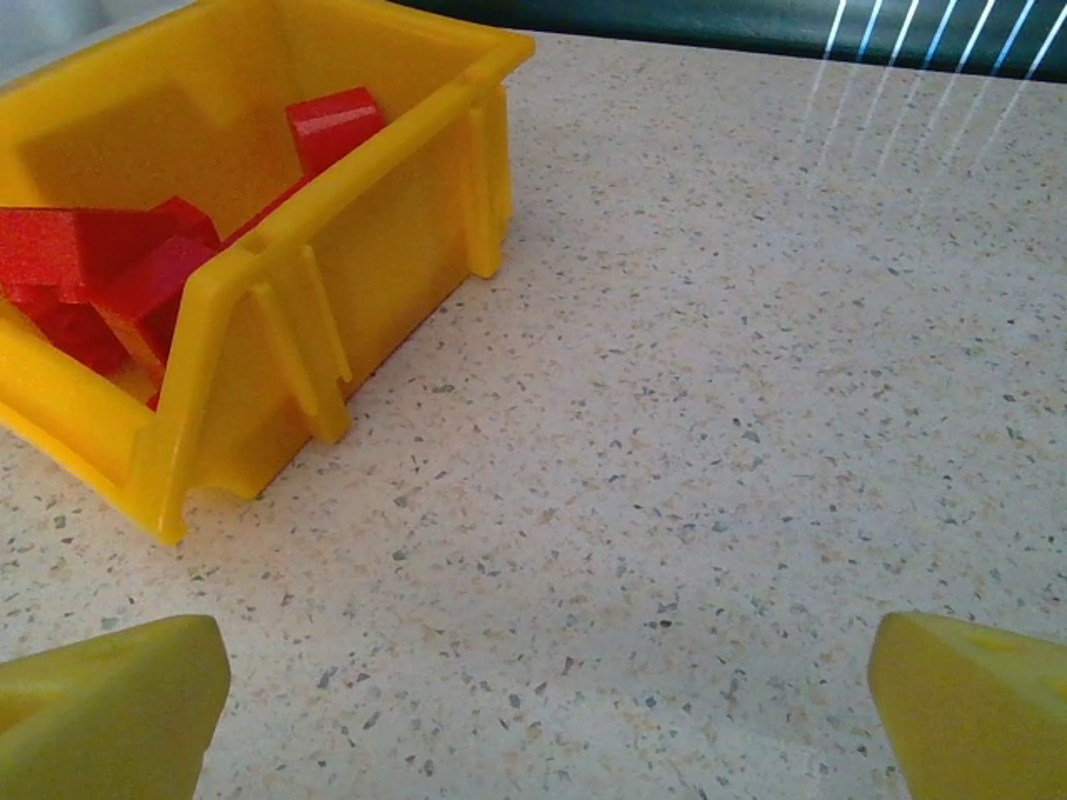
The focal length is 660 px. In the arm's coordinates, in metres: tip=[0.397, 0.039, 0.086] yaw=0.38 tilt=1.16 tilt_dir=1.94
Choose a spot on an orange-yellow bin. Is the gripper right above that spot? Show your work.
Orange-yellow bin: pixel (169, 109)
Going straight down, the gripper lands at: (541, 765)
Gap right in the image ~ -0.128 m
Gap up in the image ~ 0.192 m
Image right, in the arm's axes = (cos(yaw), sin(yaw)) = (cos(0.38), sin(0.38)) = (0.929, 0.371)
Image up, in the arm's axes = (-sin(yaw), cos(yaw)) = (-0.371, 0.929)
Move = gap right * image right + gap up * image up = -0.128 * (0.929, 0.371) + 0.192 * (-0.371, 0.929) = (-0.190, 0.131) m
Target = tip + move = (0.397, 0.039) + (-0.190, 0.131) = (0.207, 0.170) m
Length of the move = sqrt((-0.190)**2 + 0.131**2) = 0.231 m
Lined up (within 0.02 m)? 0.231 >= 0.02, so no
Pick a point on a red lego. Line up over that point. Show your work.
Red lego: pixel (330, 125)
Going straight down, the gripper lands at: (541, 765)
Gap right in the image ~ -0.077 m
Gap up in the image ~ 0.203 m
Image right, in the arm's axes = (cos(yaw), sin(yaw)) = (cos(0.38), sin(0.38)) = (0.929, 0.371)
Image up, in the arm's axes = (-sin(yaw), cos(yaw)) = (-0.371, 0.929)
Move = gap right * image right + gap up * image up = -0.077 * (0.929, 0.371) + 0.203 * (-0.371, 0.929) = (-0.147, 0.160) m
Target = tip + move = (0.397, 0.039) + (-0.147, 0.160) = (0.250, 0.199) m
Length of the move = sqrt((-0.147)**2 + 0.160**2) = 0.217 m
Lined up to begin with (within 0.02 m)? 0.217 >= 0.02, so no
